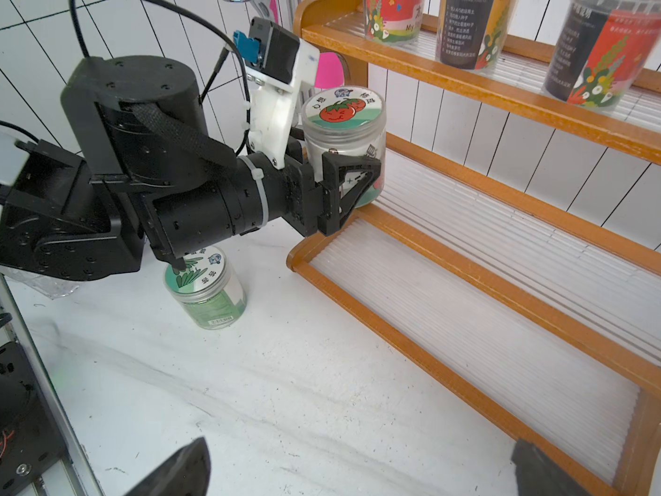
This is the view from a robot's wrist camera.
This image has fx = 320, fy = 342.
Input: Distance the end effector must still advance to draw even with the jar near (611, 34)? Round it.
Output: 7 in
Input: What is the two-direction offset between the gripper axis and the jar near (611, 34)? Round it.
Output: right 6 in, up 5 in
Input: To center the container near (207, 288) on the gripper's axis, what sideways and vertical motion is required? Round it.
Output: left 8 in, down 4 in
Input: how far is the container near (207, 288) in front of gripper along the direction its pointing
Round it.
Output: 11 in
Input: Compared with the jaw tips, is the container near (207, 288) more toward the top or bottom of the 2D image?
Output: top
